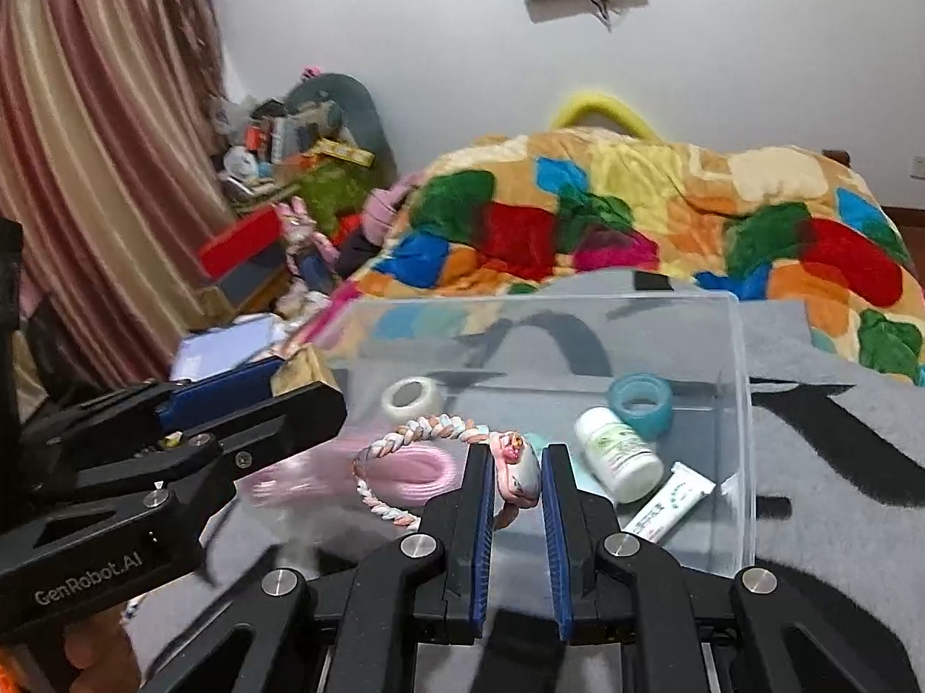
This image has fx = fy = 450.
**Question:** Should a person facing the camera turn left to look at the white pill bottle at <622, 462>?
**Answer:** yes

**Question:** If this photo were mirrored left to right, would the white pill bottle at <622, 462> end up on the right half?
**Answer:** no

**Question:** Hooking the teal tape roll at <638, 399> and towing it leftward across the picture would take it which way, toward the centre or away from the centre?
**Answer:** toward the centre

**Question:** Does moving the teal tape roll at <638, 399> a short way to the left in the image take it farther from the white tape roll at <417, 396>?
**Answer:** no

